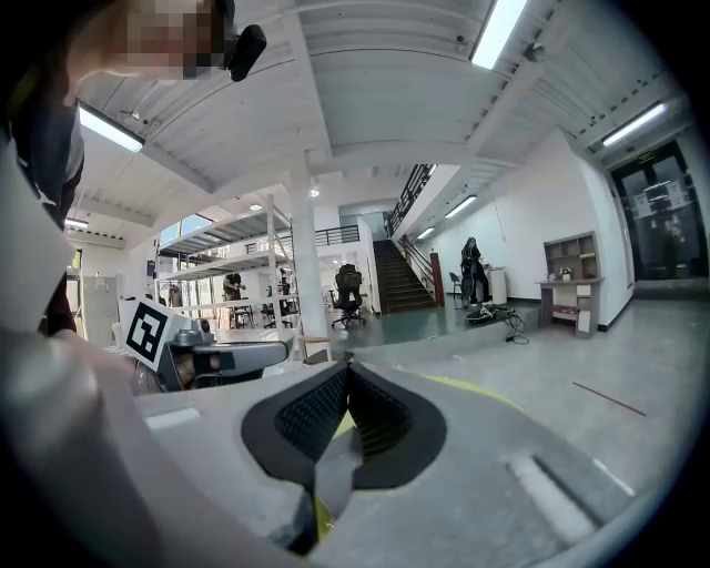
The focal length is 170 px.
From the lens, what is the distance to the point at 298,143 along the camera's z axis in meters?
1.765

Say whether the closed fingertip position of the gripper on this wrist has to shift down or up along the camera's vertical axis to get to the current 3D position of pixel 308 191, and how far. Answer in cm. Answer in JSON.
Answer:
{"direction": "up", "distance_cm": 121.1}

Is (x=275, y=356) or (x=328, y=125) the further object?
(x=328, y=125)

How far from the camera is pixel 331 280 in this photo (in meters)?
7.204

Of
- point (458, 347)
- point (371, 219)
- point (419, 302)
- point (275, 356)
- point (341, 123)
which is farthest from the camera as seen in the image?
point (371, 219)

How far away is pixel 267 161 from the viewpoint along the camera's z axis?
77.30 inches

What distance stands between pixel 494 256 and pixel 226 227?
4.875m

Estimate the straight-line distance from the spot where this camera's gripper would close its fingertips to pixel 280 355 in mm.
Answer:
98

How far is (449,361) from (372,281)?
244.9 centimetres

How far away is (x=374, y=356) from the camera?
1949mm

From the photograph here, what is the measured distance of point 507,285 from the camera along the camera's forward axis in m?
2.800

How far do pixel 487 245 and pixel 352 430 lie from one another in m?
4.506

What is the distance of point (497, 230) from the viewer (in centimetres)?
287.7

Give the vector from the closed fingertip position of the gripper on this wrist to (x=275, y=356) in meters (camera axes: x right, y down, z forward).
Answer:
(-0.075, 0.030, 0.057)

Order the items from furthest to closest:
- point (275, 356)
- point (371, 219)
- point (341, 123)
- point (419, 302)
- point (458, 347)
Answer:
point (371, 219) → point (419, 302) → point (458, 347) → point (341, 123) → point (275, 356)

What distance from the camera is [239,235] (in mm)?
1950

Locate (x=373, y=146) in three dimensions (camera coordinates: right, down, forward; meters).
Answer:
(0.287, -1.791, 1.902)

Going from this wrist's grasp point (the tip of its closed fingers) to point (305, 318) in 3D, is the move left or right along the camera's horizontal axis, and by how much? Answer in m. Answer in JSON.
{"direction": "left", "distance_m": 0.529}

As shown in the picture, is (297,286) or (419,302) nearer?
(297,286)

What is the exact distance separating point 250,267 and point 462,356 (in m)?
3.012

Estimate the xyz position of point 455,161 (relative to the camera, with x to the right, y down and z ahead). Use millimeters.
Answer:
(1531, -1760, 1947)

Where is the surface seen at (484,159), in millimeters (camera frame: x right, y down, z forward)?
(2027, -1858, 1839)

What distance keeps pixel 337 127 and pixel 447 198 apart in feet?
9.414

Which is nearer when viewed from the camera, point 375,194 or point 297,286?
point 297,286

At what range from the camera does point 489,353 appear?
66.27 inches

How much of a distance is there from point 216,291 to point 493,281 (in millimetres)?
9321

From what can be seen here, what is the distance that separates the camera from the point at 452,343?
1.893m
